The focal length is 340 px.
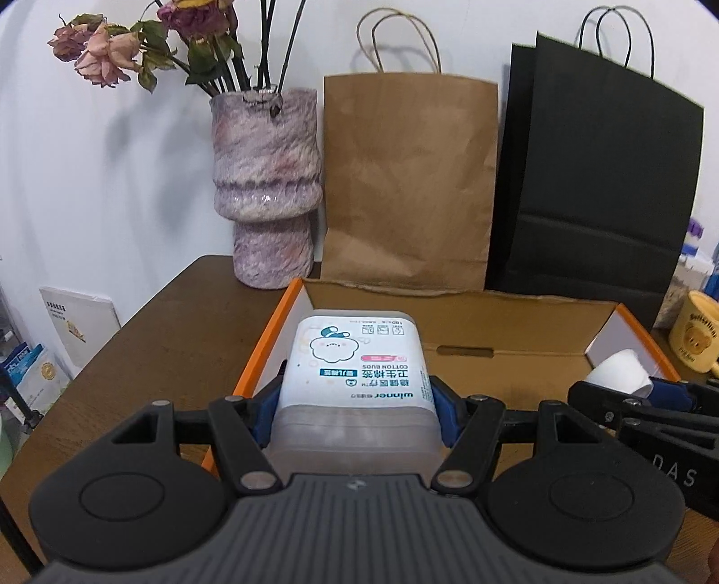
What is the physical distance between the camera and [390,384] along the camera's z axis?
0.389 ft

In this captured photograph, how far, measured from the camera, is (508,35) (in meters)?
0.286

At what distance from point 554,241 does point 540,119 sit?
0.426 feet

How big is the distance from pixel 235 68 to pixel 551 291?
421 millimetres

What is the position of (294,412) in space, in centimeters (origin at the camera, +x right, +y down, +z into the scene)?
(-2.2, 3.8, 10.9)

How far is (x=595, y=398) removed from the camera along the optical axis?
0.131 metres

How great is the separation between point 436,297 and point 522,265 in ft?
0.407

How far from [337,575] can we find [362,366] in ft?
0.299

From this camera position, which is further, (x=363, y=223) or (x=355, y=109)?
(x=363, y=223)

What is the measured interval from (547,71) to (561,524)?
353 mm

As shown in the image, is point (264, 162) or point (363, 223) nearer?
point (264, 162)

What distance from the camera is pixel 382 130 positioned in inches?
13.36

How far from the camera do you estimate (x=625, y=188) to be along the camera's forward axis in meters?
0.262

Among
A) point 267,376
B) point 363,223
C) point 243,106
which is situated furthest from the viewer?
point 363,223

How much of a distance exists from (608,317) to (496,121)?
0.803 feet

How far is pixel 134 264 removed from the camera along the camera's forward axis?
1.877 feet

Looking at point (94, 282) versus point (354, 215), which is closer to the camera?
point (354, 215)

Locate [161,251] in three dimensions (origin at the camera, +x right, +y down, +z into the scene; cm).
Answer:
(-36.6, -9.0, 54.3)

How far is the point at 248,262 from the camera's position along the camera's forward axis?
0.390 metres

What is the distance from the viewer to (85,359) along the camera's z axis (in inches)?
31.45

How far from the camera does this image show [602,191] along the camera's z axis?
0.272 metres

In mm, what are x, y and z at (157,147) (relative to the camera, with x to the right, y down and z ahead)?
(-329, -251, 438)

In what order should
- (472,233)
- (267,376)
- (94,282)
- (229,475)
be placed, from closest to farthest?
1. (229,475)
2. (267,376)
3. (472,233)
4. (94,282)
